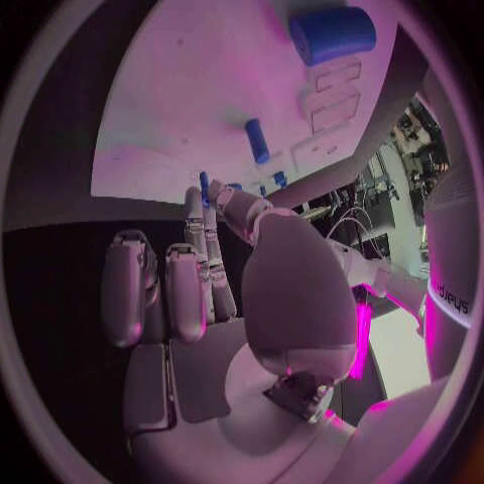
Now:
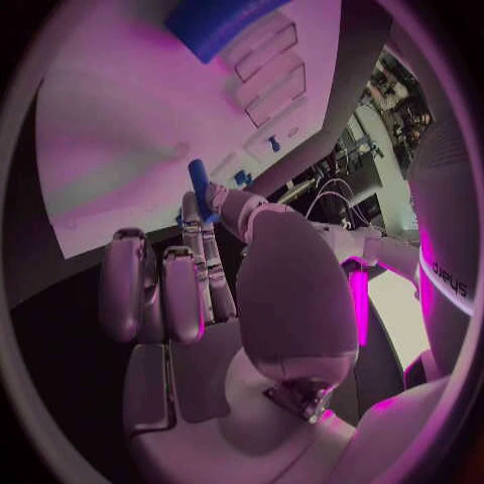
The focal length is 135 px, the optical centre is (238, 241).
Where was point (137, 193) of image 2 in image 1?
[194, 151]
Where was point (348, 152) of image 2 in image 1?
[366, 188]
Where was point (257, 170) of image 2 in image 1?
[292, 177]
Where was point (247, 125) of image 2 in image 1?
[305, 129]
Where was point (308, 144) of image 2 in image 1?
[337, 167]
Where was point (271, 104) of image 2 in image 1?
[329, 118]
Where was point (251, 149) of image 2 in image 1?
[296, 154]
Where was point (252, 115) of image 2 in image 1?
[313, 121]
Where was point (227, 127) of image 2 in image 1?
[288, 124]
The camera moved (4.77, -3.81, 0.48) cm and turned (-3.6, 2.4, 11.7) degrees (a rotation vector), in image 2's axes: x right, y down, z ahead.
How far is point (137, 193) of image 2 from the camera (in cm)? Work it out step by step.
Match in image 1: (194, 151)
Lens distortion: too large to triangulate
Depth by eye ≈ 14.0 cm
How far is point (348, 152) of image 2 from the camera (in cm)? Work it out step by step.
Match in image 1: (366, 188)
Lens distortion: too large to triangulate
Depth by eye ≈ 100.8 cm
